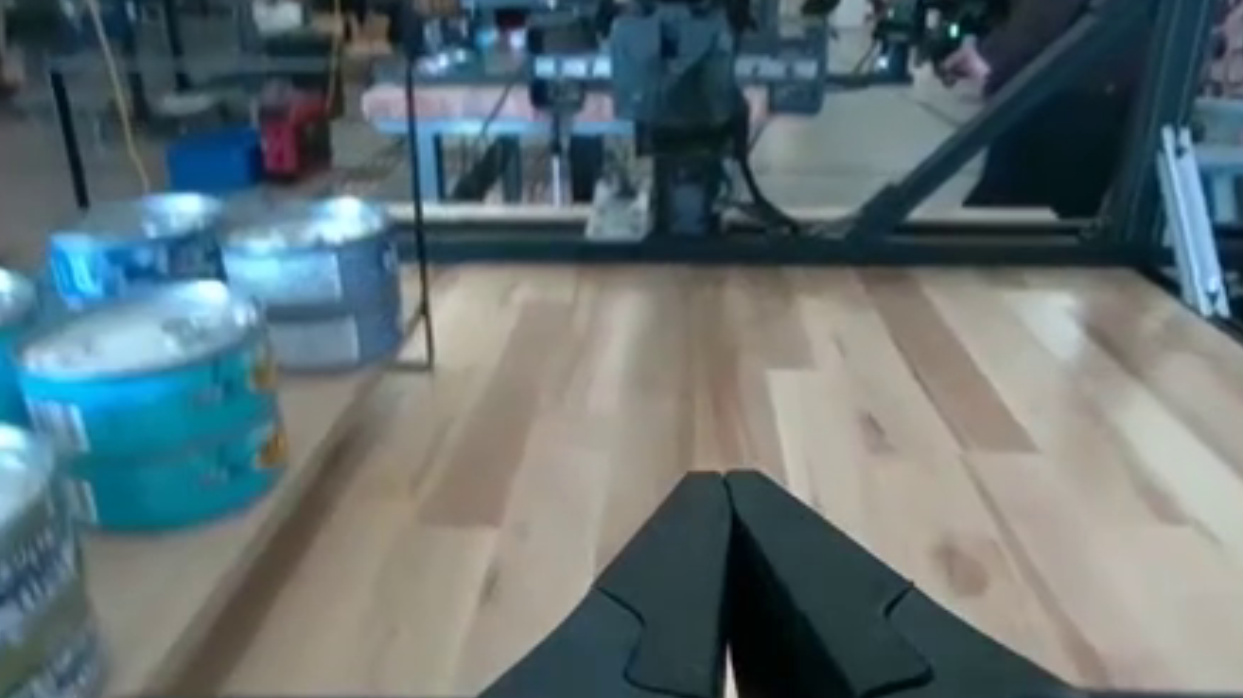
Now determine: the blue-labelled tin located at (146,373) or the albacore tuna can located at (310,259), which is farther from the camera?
the albacore tuna can
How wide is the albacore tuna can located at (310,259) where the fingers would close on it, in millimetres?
78 millimetres
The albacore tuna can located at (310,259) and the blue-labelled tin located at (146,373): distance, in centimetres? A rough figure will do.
14 centimetres
